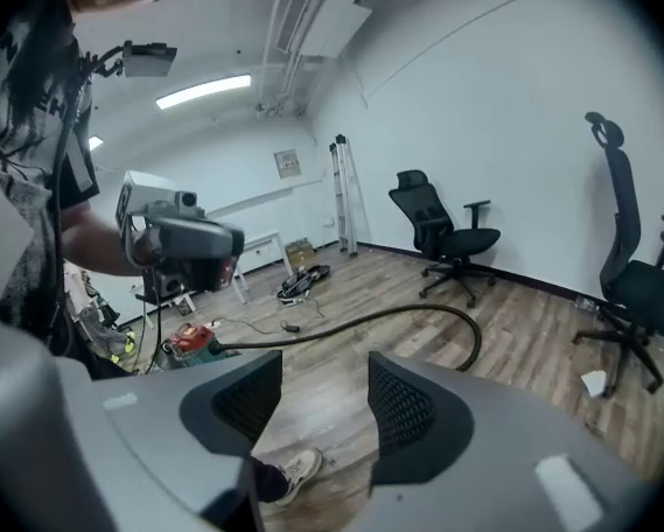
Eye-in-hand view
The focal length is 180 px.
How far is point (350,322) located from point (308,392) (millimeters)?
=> 601
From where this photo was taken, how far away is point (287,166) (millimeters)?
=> 3164
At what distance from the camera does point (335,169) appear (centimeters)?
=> 269.8
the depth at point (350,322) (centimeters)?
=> 131.2
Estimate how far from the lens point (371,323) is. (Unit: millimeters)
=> 1278
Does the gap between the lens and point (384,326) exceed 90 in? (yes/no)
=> no
